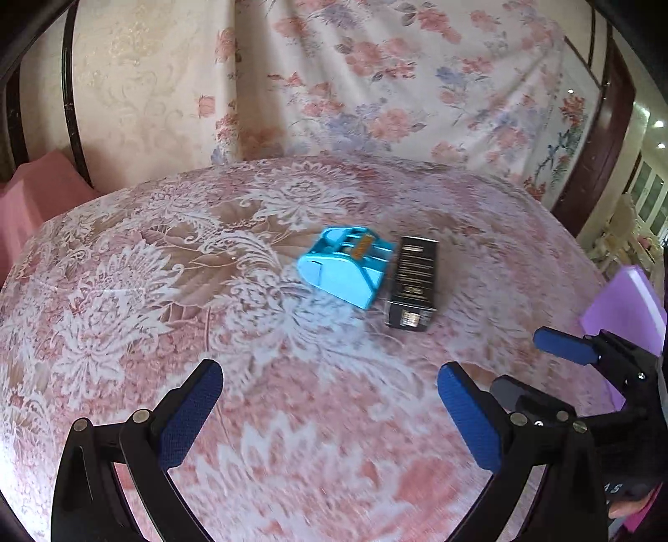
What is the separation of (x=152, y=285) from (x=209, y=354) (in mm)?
109

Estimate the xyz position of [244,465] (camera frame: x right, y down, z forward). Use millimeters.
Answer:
(-59, 122, 139)

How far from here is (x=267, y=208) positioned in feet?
1.051

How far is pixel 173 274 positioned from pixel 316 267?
0.504 ft

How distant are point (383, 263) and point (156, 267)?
23.8cm

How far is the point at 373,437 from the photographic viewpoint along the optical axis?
0.160 m

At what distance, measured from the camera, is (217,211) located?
309mm

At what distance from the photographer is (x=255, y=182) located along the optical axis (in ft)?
1.191

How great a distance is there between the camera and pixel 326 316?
0.738 ft

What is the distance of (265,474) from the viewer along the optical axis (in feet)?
0.449

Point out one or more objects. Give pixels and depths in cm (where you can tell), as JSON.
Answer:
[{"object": "purple container", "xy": [626, 309]}, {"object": "floral curtain", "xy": [397, 84], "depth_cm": 50.8}, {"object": "black box", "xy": [413, 284], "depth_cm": 20.7}, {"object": "pink lace tablecloth", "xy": [209, 292]}]

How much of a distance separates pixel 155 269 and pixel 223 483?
0.223 m

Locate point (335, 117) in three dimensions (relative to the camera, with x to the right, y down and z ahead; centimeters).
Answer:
(1.5, -44.3, 56.2)

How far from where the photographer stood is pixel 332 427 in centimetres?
16.4

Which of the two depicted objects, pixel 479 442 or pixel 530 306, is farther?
pixel 530 306

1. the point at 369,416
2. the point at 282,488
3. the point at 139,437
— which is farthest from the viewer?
the point at 369,416

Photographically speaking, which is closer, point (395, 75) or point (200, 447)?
point (200, 447)

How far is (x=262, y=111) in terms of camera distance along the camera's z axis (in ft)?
1.680
